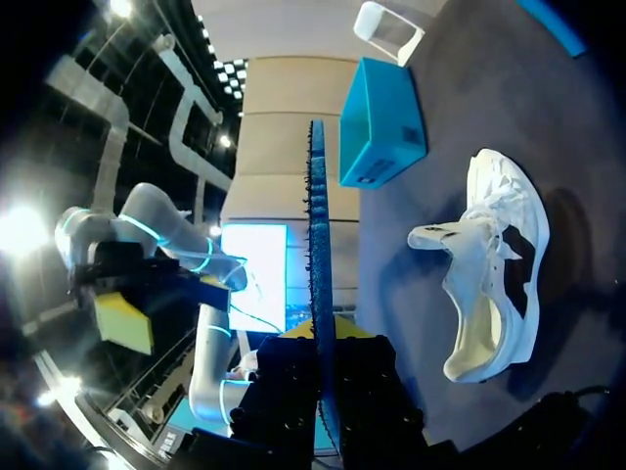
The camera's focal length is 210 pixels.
[request] I'd like the distance from the camera to the spot at (445,337). No need to be exact. Use a full sentence.
[reply] From the look of it, the spot at (445,337) is 1 foot from the camera.
[request] From where this photo was taken, how far away is the spot at (189,370)? No need to be exact. Use a full sentence.
[reply] In this image, the depth of the spot at (189,370) is roughly 13 feet.
[request] Say which is nearer to the lens: the spot at (400,85) or the spot at (320,113). Use a full sentence.
[reply] Between the spot at (320,113) and the spot at (400,85), the nearer to the camera turns out to be the spot at (400,85).
[request] distance from the spot at (163,178) to the spot at (400,85)? No need to be exact. Use a full sentence.
[reply] The Euclidean distance from the spot at (163,178) to the spot at (400,85) measures 16 feet.
